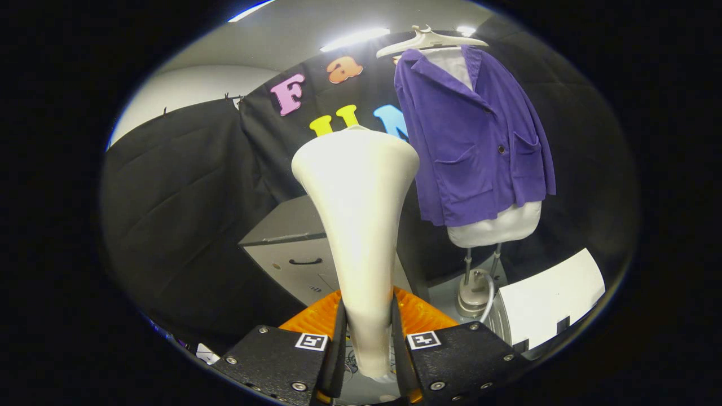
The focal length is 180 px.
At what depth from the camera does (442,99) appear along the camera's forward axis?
35.4 cm

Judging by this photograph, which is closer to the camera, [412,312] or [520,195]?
[412,312]

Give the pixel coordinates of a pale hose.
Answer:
(491,296)

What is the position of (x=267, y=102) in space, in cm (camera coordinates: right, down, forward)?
(-65.6, -82.6, 90.0)

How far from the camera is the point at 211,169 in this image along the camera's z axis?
2.556 feet

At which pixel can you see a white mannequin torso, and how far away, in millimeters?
[499, 225], 447 millimeters

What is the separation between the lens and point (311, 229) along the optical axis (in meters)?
0.427

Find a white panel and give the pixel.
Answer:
[550, 299]

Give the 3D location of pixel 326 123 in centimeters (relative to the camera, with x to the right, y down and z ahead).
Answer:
(-23.6, -59.5, 97.4)

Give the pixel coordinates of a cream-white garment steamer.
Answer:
(358, 214)

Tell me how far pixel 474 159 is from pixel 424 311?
45.5cm

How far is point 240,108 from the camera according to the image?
2.982 feet

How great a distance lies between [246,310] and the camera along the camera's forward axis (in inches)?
32.89

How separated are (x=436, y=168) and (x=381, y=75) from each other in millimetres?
821

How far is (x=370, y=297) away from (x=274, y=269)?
54.8 centimetres

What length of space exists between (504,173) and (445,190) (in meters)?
0.182

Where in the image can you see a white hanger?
(428, 39)

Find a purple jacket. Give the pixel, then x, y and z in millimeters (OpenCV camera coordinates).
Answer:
(479, 141), at (292, -204, 377)

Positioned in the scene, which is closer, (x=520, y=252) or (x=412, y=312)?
(x=412, y=312)

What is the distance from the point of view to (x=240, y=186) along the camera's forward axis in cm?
95.7

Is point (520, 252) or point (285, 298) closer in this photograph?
point (520, 252)

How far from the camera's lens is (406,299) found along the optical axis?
11.3 centimetres

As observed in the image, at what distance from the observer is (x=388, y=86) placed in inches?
31.53
